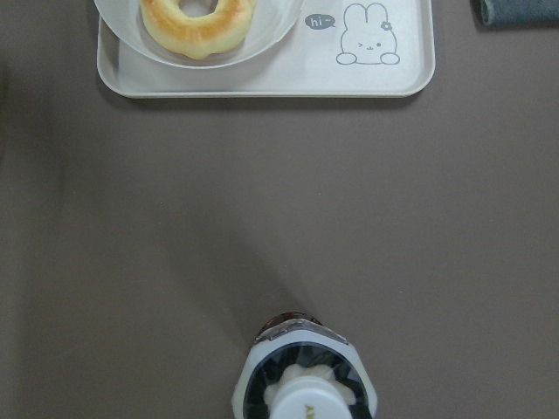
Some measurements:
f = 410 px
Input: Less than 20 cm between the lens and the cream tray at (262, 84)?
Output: No
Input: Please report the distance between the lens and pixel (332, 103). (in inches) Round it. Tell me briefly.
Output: The distance from the camera to pixel (332, 103) is 15 in.
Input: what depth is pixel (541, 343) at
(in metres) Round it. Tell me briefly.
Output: Pixel (541, 343) has a depth from the camera of 0.35 m.
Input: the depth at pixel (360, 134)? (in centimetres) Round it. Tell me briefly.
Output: The distance from the camera to pixel (360, 134) is 37 cm.
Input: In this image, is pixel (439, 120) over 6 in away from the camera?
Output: Yes
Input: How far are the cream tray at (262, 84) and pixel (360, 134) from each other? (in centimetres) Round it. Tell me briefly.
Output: The 3D distance between the cream tray at (262, 84) and pixel (360, 134) comes to 10 cm.
